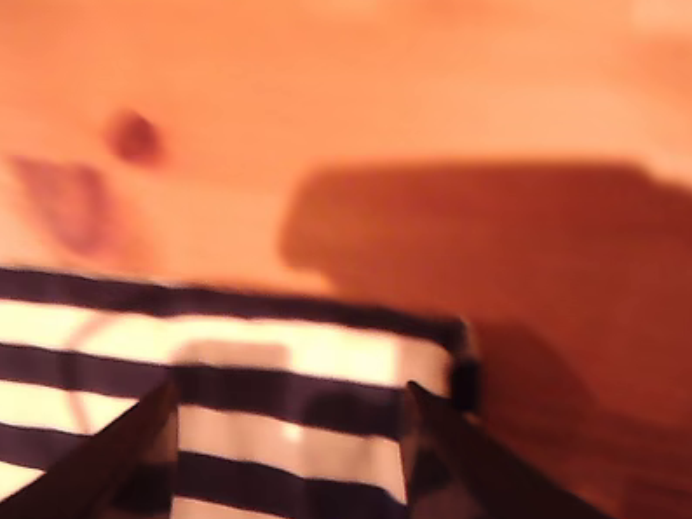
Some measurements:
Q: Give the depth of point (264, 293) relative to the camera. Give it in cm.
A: 19.9cm.
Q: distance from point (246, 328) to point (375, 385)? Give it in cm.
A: 3.6cm.
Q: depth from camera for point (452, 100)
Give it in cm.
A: 19.3cm.
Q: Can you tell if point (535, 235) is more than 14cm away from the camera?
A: Yes.
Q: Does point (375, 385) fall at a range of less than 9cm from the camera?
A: No.
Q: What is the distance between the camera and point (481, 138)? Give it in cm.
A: 19.0cm.
